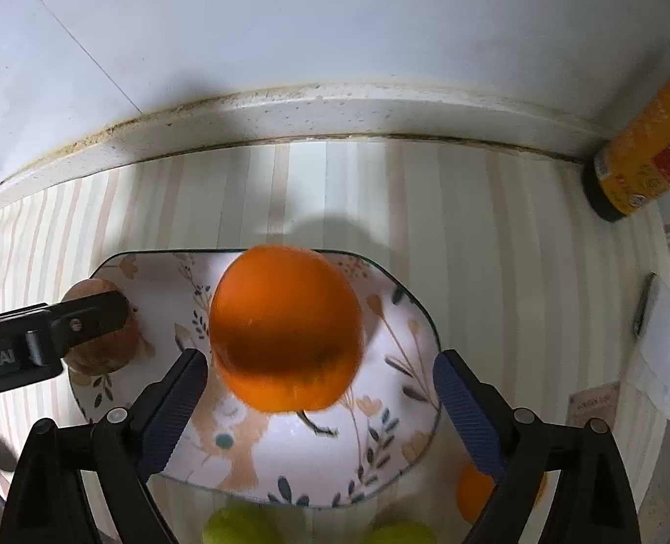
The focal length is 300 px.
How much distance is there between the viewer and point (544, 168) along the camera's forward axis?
0.203 metres

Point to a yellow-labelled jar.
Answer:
(649, 152)

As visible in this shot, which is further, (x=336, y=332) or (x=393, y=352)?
(x=393, y=352)

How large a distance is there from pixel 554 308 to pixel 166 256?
10.95 inches

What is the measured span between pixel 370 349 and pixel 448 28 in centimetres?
19.7

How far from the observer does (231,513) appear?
0.461 ft

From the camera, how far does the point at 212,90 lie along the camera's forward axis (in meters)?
0.173

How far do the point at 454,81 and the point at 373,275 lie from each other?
0.145 m

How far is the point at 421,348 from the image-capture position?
160 mm

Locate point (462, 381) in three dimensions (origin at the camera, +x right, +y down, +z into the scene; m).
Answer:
(0.042, 0.035, 0.087)

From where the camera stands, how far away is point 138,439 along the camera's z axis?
0.058 m

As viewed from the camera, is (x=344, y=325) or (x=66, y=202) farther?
(x=66, y=202)

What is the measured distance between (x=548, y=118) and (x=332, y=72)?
6.69 inches

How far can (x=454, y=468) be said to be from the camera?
6.48 inches

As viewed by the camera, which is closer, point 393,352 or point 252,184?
point 393,352

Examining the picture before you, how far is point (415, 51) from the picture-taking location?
0.144m

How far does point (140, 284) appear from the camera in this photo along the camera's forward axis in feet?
0.617

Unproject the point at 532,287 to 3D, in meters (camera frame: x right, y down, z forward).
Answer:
(0.144, 0.012, 0.186)
